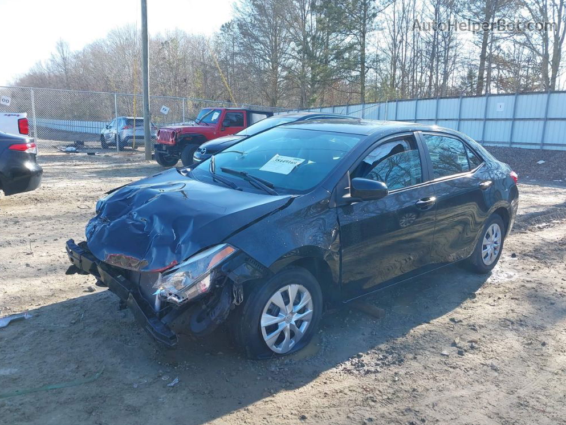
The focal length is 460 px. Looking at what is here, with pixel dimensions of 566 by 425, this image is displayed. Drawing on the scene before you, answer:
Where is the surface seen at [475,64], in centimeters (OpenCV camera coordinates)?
(1220, -937, 2926)

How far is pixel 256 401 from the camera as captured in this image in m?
2.98

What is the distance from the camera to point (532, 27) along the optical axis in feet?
80.7

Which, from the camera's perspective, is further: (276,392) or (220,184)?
(220,184)

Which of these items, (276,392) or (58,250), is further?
(58,250)

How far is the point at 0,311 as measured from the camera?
4.08 meters

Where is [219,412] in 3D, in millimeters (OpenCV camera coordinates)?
(-390, 1232, 2857)

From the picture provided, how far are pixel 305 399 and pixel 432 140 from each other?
2.97 meters

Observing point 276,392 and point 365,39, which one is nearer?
point 276,392

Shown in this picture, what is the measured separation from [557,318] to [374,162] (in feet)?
7.76

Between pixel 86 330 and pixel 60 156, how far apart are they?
1598cm

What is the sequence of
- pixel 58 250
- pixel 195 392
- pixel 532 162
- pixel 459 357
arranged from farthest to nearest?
pixel 532 162 > pixel 58 250 > pixel 459 357 > pixel 195 392

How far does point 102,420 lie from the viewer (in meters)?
2.74

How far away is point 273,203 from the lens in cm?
343

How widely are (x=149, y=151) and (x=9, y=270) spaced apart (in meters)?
12.3

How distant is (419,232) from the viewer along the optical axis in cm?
432

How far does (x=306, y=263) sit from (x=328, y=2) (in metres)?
32.8

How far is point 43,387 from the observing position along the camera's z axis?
3041 millimetres

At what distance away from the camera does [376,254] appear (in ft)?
13.0

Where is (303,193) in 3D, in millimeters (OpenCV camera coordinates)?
(162, -148, 3628)

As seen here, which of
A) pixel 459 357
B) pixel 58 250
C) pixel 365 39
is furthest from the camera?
pixel 365 39

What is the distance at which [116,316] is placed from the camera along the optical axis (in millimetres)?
4005

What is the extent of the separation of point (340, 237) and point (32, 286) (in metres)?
3.19
